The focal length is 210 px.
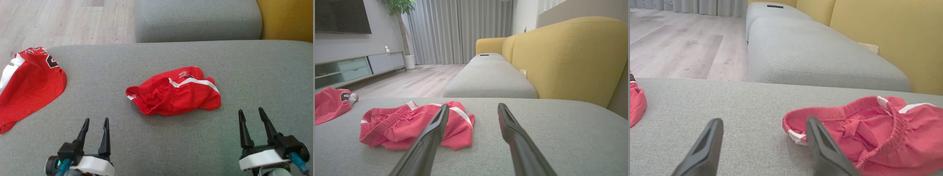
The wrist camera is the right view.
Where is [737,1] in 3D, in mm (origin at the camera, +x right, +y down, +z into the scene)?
(-813, -1432, 3593)

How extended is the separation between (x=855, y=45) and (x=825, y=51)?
11.95 inches

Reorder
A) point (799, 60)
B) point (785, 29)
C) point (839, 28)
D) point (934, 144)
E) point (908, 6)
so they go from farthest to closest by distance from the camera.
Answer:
point (839, 28) > point (785, 29) > point (908, 6) > point (799, 60) > point (934, 144)

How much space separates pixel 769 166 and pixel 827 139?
181 mm

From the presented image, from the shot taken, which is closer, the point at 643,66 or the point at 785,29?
the point at 785,29

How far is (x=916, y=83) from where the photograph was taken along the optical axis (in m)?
0.851

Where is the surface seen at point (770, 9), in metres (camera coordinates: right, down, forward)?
(-0.147, -0.708, 1.966)

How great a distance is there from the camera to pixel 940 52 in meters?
0.777

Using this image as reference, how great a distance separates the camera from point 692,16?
322.3 cm

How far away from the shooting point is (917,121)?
0.907ft

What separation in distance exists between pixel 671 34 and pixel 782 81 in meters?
1.970

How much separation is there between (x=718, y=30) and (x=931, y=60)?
90.56 inches

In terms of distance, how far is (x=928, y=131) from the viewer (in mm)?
267

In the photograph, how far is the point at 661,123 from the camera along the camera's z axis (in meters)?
0.291

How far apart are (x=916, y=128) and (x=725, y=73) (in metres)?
1.308

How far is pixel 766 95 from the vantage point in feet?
1.388

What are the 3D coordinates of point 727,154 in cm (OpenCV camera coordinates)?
(-7.4, 8.4, 25.7)

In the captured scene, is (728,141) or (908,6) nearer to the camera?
(728,141)

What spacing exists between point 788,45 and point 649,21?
2498 millimetres

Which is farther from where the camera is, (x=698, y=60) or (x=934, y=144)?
(x=698, y=60)

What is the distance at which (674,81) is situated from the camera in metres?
0.437

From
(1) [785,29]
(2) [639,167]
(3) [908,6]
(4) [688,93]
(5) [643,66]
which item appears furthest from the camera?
(5) [643,66]

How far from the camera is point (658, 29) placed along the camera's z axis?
2.261 meters
